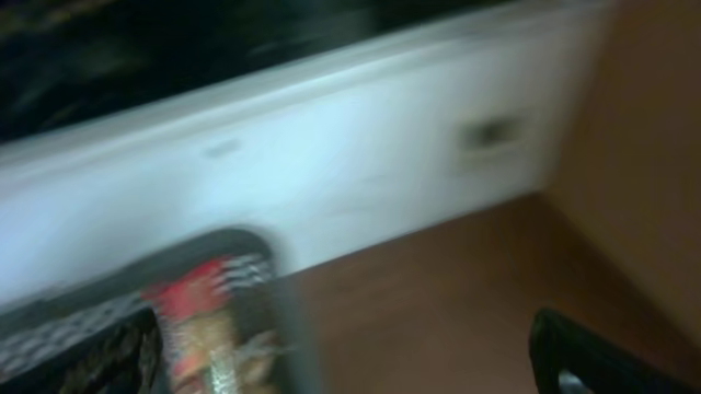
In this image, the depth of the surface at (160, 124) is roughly 0.43m.
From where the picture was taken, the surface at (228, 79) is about 0.47m away.
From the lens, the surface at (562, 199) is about 0.72m away.
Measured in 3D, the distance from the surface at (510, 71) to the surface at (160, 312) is 0.58m.
